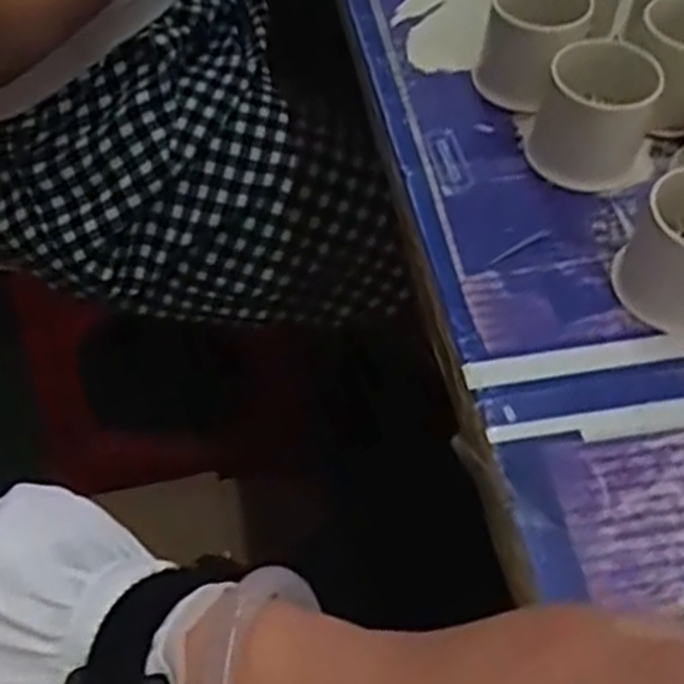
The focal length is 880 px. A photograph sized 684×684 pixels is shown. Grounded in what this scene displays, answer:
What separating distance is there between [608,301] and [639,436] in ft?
0.226

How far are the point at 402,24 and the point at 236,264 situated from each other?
234 millimetres

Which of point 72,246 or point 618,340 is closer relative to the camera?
point 618,340

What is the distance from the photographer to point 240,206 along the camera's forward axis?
65.1 centimetres

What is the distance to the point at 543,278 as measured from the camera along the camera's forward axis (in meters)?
0.408

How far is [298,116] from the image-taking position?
0.682 m

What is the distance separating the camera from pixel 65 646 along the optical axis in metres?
0.262

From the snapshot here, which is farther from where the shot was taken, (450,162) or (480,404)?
(450,162)

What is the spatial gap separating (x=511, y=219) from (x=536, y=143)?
0.054 metres

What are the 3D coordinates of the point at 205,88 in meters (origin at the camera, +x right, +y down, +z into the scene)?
(-0.104, -0.193, 0.658)

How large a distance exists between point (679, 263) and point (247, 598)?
0.805ft

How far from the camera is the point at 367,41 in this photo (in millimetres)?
515

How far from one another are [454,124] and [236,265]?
0.259m

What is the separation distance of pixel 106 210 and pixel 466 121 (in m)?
0.285

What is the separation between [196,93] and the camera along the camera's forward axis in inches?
25.69

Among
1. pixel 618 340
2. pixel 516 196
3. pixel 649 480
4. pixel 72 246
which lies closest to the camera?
pixel 649 480

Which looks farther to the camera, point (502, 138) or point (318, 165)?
point (318, 165)

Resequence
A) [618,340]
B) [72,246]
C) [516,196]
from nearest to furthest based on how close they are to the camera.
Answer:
[618,340] < [516,196] < [72,246]

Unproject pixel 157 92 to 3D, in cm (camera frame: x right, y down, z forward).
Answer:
(-13.2, -17.8, 61.5)

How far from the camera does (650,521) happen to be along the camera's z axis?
1.120 feet

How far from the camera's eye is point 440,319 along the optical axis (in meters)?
0.391

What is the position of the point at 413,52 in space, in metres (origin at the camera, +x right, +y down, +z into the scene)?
(0.041, -0.165, 0.500)

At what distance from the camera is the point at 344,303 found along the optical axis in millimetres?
716
